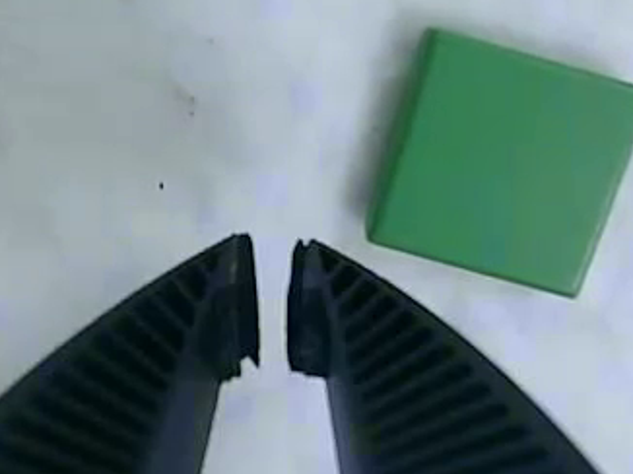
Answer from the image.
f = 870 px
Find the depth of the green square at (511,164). Around 0.138 m
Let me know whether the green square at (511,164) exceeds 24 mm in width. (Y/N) Y
